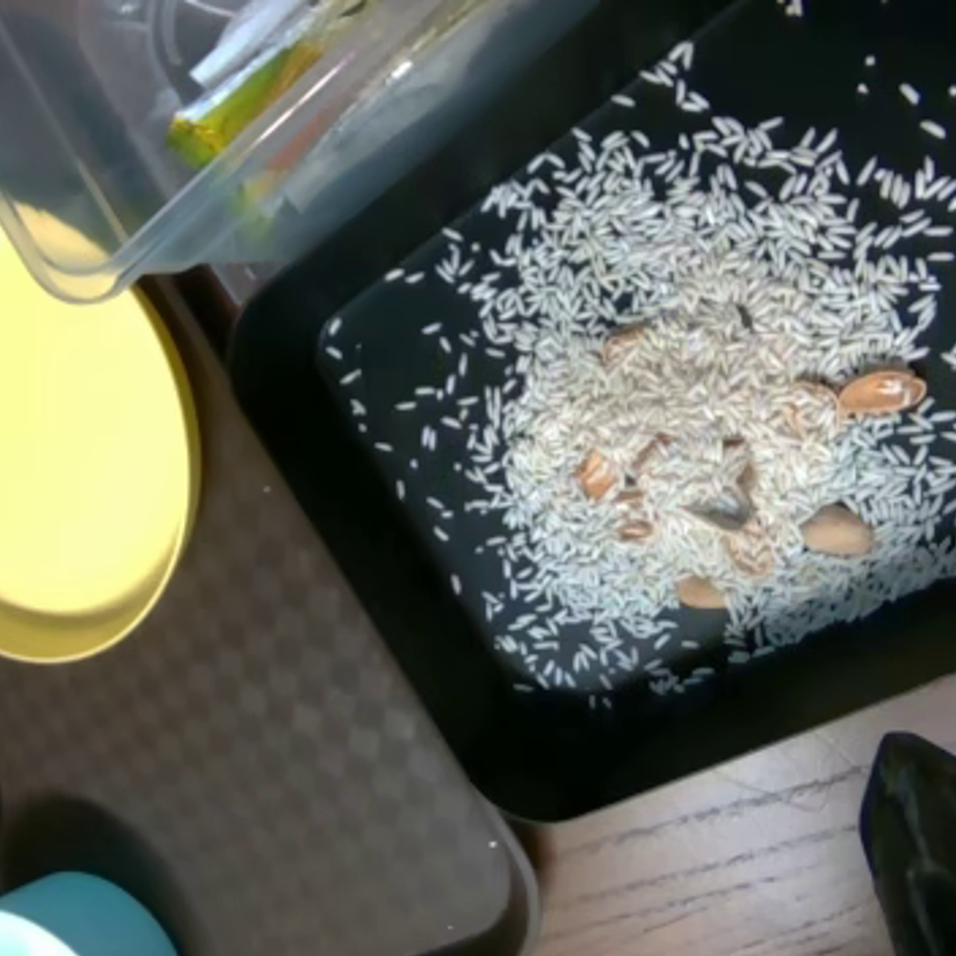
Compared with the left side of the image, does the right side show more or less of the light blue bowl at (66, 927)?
less
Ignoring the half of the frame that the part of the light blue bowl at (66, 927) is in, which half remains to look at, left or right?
right
